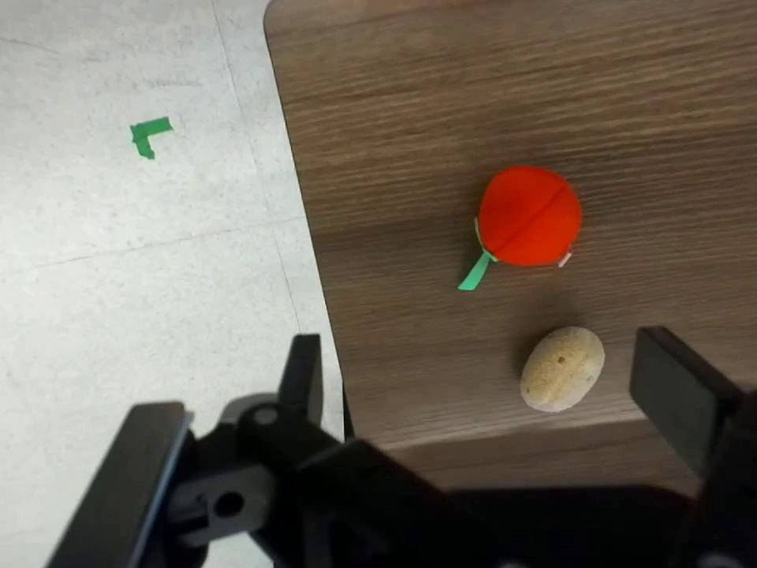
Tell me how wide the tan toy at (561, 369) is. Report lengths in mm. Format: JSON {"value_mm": 43}
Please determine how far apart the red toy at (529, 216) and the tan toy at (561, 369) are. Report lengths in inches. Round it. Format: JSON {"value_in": 4}
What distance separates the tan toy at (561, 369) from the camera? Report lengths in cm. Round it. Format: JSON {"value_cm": 35}
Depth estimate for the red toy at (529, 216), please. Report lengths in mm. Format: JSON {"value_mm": 317}
